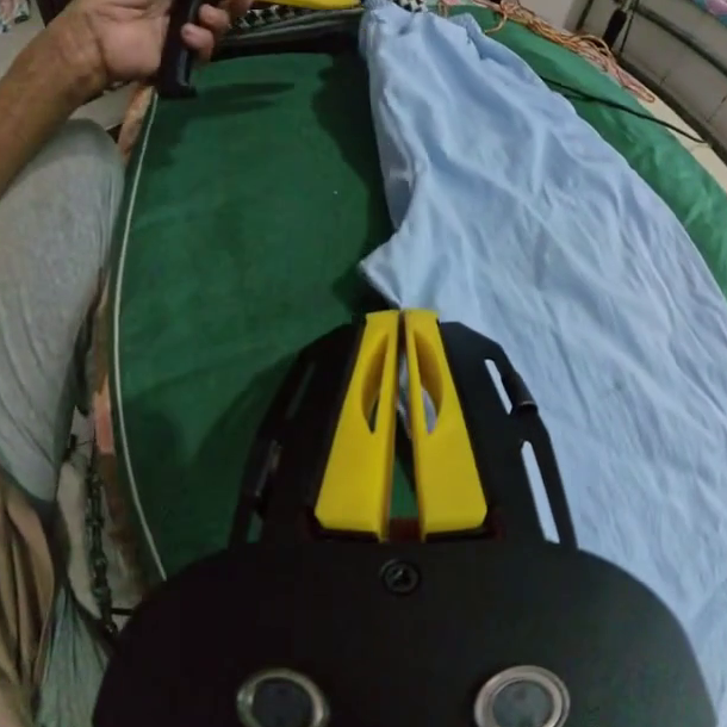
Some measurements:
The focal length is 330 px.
i need the depth for point 650,155
Report lengths in centimeters. Roughly is fine. Just the number. 33
Which sits further from the lens, point 646,337 or point 634,528? point 646,337
Estimate depth: point 303,294. Report lengths in centimeters. Roughly is fine. Just the number. 23
depth of point 572,303
Report lengths in centimeters. Roughly is fine. Just the number. 23
What depth would a depth sensor at the camera report for point 144,238? Report lengths in centimeters. Roughly is fine. Just the number. 25
Find the distance between point 396,254 and the camera. Report lengths in centimeters. Roughly is fine. Just the number. 22
How long would a straight line from point 144,238 to point 650,155 be? Report lengths in centimeters. Roughly is fine. Just the number. 69
